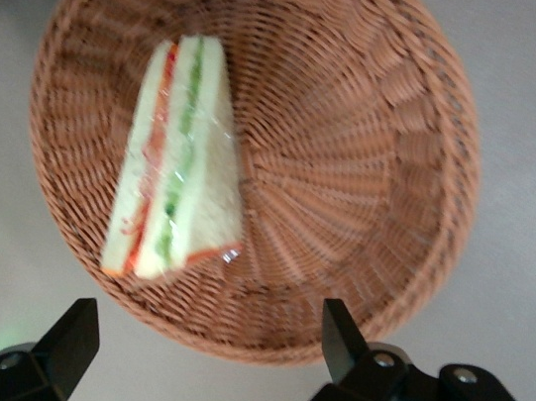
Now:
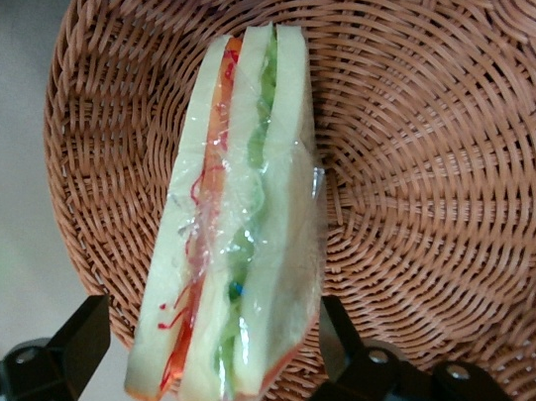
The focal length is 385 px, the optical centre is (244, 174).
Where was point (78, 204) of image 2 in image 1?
[57, 170]
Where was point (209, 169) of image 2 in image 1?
[156, 136]
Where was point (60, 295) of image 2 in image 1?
[37, 254]
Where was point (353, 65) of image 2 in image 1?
[256, 65]
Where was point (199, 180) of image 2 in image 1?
[148, 143]
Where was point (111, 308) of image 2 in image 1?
[85, 250]
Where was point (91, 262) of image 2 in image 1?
[68, 216]
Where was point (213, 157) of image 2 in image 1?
[159, 128]
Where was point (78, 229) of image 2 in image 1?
[57, 189]
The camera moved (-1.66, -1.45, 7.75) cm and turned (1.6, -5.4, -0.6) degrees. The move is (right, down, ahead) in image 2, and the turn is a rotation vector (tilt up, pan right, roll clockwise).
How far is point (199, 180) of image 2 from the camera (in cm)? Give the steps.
In image 1: (148, 143)
Lens distortion: small
Without the rotation = (148, 143) rotated by (-1.6, 5.4, 0.6) degrees = (186, 153)
Shift in y = 153 − 180 = -27 px
Pixels from centre = 153 − 174 = -21 px
Depth = (focal length × move down − pixels from centre × move ahead) / shift = (385 × (-1.45) − (-21) × 7.75) / (-27) = (-558.25 − (-162.75)) / (-27) = -395.5 / (-27) = 14.6 cm
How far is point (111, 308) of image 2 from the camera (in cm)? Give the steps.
In image 1: (85, 250)
Lens distortion: small
Without the rotation = (85, 250) rotated by (-1.6, 5.4, 0.6) degrees = (124, 257)
Shift in y = 257 − 308 = -51 px
Pixels from centre = 257 − 174 = 83 px
Depth = (focal length × move down − pixels from centre × move ahead) / shift = (385 × (-1.45) − 83 × 7.75) / (-51) = (-558.25 − 643.25) / (-51) = -1201.5 / (-51) = 23.6 cm
